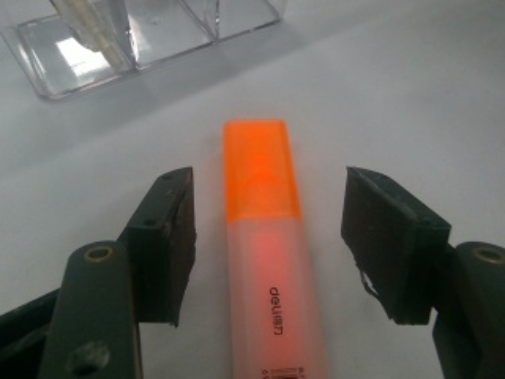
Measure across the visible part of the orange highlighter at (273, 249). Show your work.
Actual size: about 2.3 cm
Endpoints: (229, 251), (306, 248)
Size in pixels = sqrt((306 - 229)^2 + (251 - 248)^2) = 77 px
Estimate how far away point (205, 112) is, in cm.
14.7
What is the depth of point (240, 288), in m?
0.10
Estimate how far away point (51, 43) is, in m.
0.16
